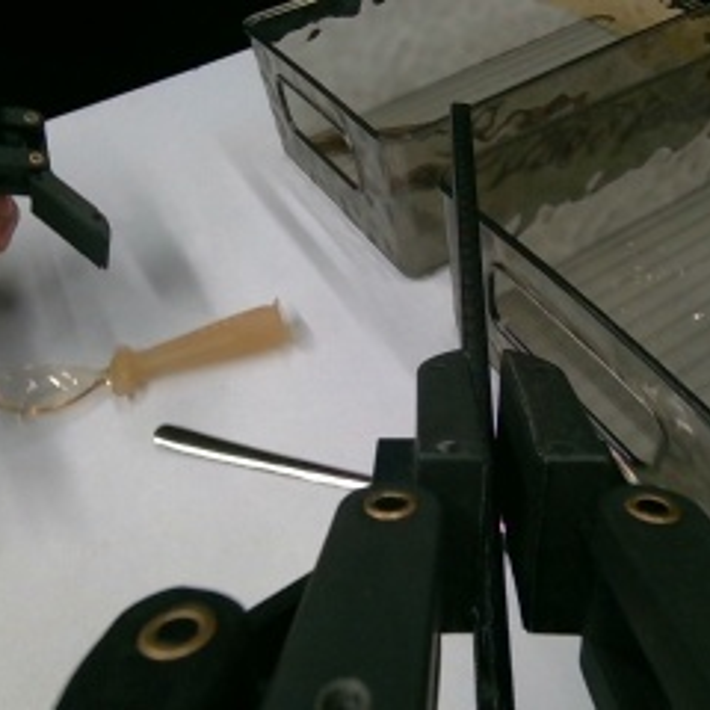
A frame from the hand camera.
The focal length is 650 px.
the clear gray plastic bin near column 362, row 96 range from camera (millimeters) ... 397
